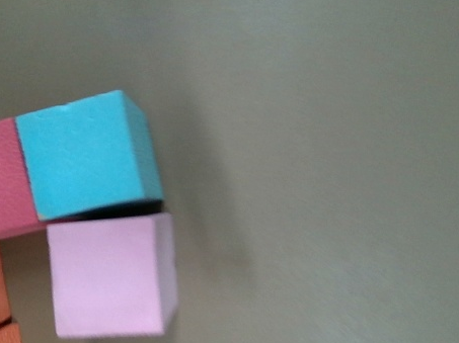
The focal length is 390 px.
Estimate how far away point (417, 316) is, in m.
0.25
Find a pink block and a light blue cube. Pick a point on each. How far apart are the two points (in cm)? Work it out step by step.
Pink block: at (113, 265), depth ≈ 20.7 cm
Light blue cube: at (86, 148), depth ≈ 20.7 cm
Difference in the image plane ≈ 6.4 cm
Depth difference = 20.7 - 20.7 = 0.0 cm
Distance = √(difference in the image plane² + depth difference²) = √(6.4² + 0.0²) = 6.4 cm
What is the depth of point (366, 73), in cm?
24.6
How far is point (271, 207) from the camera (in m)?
0.26
